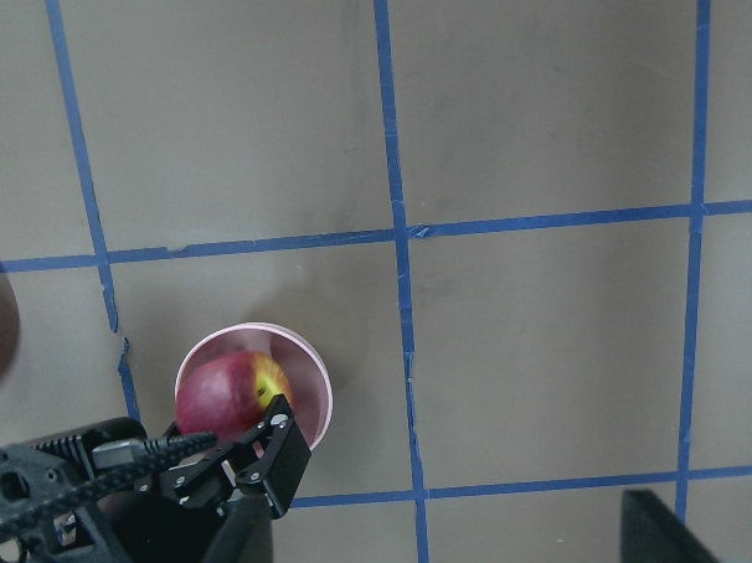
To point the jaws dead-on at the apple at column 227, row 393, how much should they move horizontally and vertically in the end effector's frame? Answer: left by 13.0 centimeters, down by 3.0 centimeters
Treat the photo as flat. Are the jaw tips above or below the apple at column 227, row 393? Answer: below
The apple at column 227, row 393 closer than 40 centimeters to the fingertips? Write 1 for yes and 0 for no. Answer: 1
